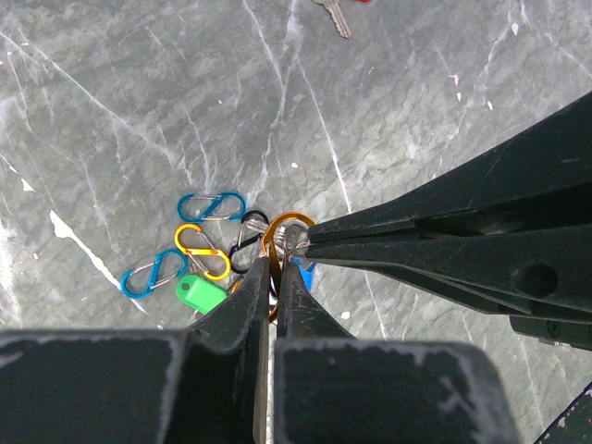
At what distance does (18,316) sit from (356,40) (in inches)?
13.19

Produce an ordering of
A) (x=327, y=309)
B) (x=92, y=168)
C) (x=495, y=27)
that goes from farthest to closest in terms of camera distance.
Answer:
(x=495, y=27), (x=327, y=309), (x=92, y=168)

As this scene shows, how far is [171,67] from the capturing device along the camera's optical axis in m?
0.272

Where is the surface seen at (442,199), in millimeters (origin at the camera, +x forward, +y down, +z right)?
(103, -7, 42)

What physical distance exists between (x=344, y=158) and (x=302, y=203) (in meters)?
0.051

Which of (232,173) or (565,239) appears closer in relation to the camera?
(565,239)

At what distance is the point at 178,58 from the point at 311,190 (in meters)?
0.143

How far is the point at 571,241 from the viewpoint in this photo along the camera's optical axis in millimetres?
78

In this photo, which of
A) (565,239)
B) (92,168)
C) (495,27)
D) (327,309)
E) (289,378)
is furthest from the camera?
(495,27)

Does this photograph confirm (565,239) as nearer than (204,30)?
Yes

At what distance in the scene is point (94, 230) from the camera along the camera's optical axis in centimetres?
26.5

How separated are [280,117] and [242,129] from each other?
0.032m

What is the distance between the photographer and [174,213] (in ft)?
0.904

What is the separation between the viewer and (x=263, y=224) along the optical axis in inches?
11.11

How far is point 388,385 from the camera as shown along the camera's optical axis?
31 millimetres

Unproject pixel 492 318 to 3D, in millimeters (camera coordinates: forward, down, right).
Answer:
(329, 86, 181)

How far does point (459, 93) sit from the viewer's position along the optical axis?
31.7 centimetres

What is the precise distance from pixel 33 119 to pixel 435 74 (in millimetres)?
318

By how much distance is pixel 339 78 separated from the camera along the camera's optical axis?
29.7cm

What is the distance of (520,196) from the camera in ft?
0.285

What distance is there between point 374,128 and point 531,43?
17.6 centimetres

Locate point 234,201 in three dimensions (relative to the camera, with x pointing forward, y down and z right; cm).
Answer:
(28.3, -1.8, -4.7)
